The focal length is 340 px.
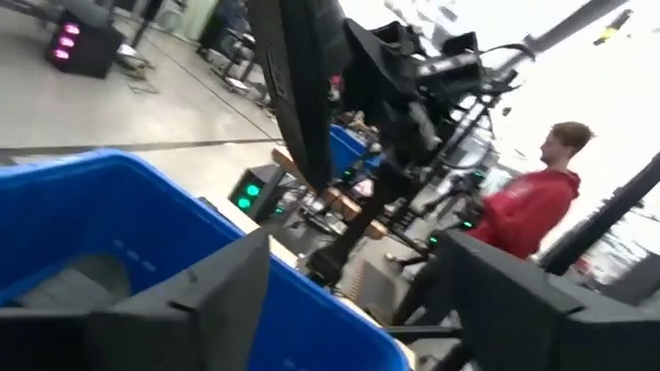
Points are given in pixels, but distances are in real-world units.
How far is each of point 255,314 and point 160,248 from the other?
508 millimetres

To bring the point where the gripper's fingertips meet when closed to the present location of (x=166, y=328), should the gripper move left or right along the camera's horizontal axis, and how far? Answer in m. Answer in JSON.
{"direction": "left", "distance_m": 0.035}

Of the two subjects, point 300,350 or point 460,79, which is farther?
point 300,350

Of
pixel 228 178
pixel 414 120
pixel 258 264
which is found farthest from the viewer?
pixel 228 178

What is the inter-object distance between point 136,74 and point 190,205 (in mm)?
3980

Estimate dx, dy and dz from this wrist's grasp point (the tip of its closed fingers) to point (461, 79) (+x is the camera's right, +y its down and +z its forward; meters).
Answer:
(0.135, -0.141, 0.264)

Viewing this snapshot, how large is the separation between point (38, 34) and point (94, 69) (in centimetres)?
65.3

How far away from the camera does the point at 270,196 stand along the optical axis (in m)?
2.214

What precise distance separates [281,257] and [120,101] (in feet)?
9.537

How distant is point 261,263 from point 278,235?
2.556m

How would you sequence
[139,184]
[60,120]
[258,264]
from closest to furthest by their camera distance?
[258,264] < [139,184] < [60,120]

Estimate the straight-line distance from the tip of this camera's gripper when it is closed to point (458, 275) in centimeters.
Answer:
3.0

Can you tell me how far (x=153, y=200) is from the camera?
516mm

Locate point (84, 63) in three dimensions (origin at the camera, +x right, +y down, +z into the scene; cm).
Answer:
(-219.6, -110.5, 292.0)

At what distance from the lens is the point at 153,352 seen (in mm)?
47

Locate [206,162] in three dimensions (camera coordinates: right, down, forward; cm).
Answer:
(-116.0, -23.9, 307.8)

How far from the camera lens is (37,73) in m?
2.558

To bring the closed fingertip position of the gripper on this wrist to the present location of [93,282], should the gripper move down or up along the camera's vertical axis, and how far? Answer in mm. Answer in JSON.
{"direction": "down", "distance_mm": 93}

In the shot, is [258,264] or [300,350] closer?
[258,264]

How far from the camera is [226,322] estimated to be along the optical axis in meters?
0.072

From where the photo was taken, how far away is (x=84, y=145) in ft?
7.200

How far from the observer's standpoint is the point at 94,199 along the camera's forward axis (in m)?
0.490

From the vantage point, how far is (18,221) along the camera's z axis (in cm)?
38.5

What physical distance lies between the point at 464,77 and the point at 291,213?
2.531 meters

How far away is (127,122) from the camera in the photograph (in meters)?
2.783

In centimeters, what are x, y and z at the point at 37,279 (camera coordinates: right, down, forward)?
(-41.9, 13.0, 46.9)

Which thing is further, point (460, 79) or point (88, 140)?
point (88, 140)
